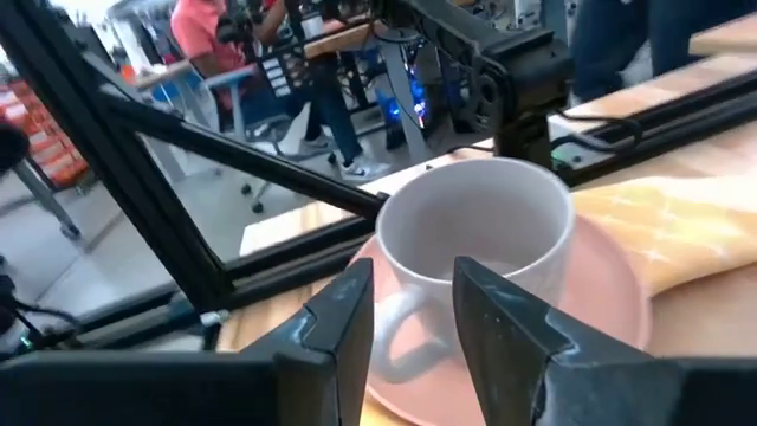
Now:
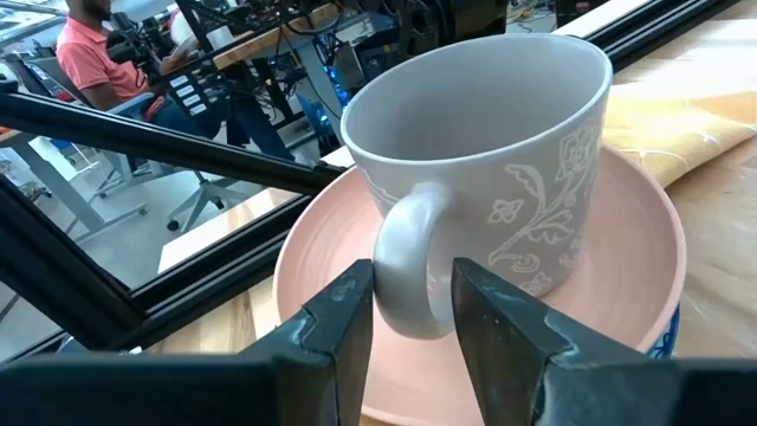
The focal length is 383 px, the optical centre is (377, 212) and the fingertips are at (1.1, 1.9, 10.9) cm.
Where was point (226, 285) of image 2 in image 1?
[297, 276]
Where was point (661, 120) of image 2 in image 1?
[688, 224]
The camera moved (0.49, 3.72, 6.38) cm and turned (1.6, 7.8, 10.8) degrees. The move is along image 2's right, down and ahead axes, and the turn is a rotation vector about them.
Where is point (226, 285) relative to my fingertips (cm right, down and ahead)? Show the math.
Same point in image 1: (297, 276)
Lens distortion: small
Corrected for the turn = (297, 276) rotated by (-1.6, -7.8, -10.8) degrees = (256, 309)
Disparity in x = 256 - 226 = 30 px
Pixels from centre = 256 - 377 = -121 px
Depth = (focal length * move right - pixels from centre * move ahead) / disparity = (383 * 0.49 - (-121) * 6.38) / 30 = (187.67 - (-771.98)) / 30 = 959.65 / 30 = 32.0 cm
Right of the camera = (x - centre x) * depth / focal length = (226 - 377) * 32.0 / 383 = -12.6 cm
Down from the camera = (y - centre y) * depth / focal length = (285 - 212) * 32.0 / 383 = 6.1 cm
Offset = (right, down, depth) - fingertips = (-12.6, 6.1, 32.0) - (1.1, 1.9, 10.9) = (-13.7, 4.2, 21.1) cm
Would closing now pinch that exact spot? no
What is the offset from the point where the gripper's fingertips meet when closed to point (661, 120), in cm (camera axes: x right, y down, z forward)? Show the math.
Same point in image 1: (688, 224)
Lens distortion: small
Corrected for the turn = (688, 224) rotated by (-1.6, -7.8, -10.8) degrees = (608, 185)
Disparity in y = 185 - 120 = 65 px
Pixels from centre = 185 - 212 = -27 px
Depth = (focal length * move down - pixels from centre * move ahead) / disparity = (383 * 3.72 - (-27) * 6.38) / 65 = (1424.76 - (-172.26)) / 65 = 1597.02 / 65 = 24.6 cm
Right of the camera: about 18.6 cm
Down from the camera: about -6.0 cm
Offset = (right, down, depth) - fingertips = (18.6, -6.0, 24.6) - (1.1, 1.9, 10.9) = (17.5, -7.9, 13.7) cm
Would closing now pinch that exact spot? no
